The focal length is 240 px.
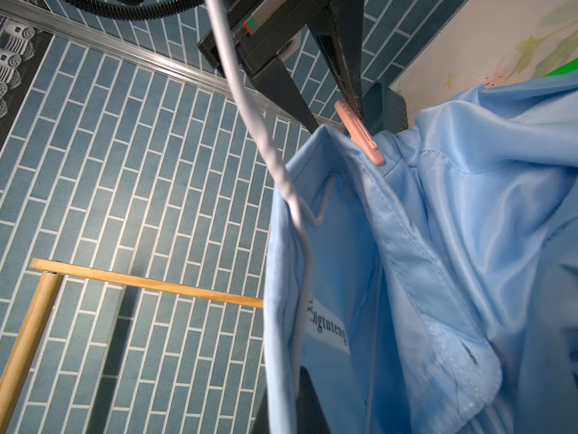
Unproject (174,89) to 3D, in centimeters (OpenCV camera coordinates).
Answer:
(-33.0, -34.1, 72.4)

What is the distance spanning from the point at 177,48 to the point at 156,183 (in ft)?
1.13

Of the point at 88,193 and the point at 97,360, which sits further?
the point at 88,193

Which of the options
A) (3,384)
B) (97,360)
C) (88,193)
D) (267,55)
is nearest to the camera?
(267,55)

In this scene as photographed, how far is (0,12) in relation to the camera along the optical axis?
615mm

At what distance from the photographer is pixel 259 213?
727mm

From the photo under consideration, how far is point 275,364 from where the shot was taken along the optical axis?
69mm

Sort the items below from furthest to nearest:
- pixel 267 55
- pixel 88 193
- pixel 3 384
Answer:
pixel 88 193
pixel 3 384
pixel 267 55

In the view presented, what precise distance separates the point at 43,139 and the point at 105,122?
135 millimetres

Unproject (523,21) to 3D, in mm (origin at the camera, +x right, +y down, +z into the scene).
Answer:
(293, -227, 320)

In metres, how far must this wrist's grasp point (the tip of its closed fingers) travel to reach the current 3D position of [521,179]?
0.15

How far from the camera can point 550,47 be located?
0.28 metres

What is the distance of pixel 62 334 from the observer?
51.6 centimetres

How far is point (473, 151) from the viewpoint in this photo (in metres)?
0.15

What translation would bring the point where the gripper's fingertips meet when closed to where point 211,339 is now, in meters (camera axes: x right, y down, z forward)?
(-0.200, 0.241, 0.519)

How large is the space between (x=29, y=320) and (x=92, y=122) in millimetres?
469

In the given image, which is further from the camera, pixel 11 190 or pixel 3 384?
pixel 11 190

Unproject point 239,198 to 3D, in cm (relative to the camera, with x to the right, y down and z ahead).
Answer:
(-14.6, -4.8, 71.7)

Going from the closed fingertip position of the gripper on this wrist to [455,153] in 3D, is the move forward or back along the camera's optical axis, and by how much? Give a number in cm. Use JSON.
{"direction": "forward", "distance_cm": 6.8}

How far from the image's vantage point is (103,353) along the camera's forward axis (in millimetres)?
532

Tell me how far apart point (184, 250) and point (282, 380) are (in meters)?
0.64

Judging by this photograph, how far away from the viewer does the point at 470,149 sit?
0.15 meters

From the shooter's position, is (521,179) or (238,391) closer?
(521,179)

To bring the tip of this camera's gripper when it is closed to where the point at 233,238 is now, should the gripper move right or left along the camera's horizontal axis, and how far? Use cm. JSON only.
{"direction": "left", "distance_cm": 15.7}

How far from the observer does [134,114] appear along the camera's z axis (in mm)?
673

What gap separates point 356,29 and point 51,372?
0.76 metres

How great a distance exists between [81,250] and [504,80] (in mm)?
832
